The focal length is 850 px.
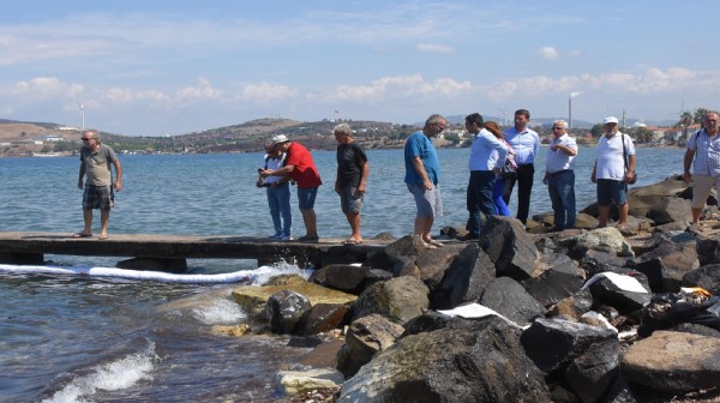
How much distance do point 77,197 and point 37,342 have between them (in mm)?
29316

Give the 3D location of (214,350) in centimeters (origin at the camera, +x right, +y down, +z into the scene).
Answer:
(-145, 148, 847)

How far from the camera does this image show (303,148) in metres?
11.8

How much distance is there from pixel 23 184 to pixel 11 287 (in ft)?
147

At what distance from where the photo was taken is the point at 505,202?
40.4 feet

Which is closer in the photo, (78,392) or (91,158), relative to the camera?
(78,392)

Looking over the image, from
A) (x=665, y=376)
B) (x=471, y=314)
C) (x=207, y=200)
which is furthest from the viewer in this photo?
(x=207, y=200)

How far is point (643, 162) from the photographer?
67590mm

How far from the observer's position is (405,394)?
543cm

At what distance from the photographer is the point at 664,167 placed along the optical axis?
5553 centimetres

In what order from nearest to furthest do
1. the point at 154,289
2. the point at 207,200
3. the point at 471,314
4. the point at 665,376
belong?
the point at 665,376 < the point at 471,314 < the point at 154,289 < the point at 207,200

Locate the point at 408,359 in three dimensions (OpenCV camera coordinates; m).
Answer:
(0.32, 1.05, 5.70)

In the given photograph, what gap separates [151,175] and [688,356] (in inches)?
2501

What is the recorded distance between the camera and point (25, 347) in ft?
29.5

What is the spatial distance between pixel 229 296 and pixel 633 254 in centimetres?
491

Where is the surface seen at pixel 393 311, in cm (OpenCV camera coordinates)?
(32, 108, 840)

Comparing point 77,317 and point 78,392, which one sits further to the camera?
point 77,317

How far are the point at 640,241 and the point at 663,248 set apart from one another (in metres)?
1.87

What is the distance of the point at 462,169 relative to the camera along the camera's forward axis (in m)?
60.3

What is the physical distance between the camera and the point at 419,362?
557cm

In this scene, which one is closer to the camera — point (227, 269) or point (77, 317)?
point (77, 317)

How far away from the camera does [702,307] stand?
6.45 meters

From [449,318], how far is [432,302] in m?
2.49
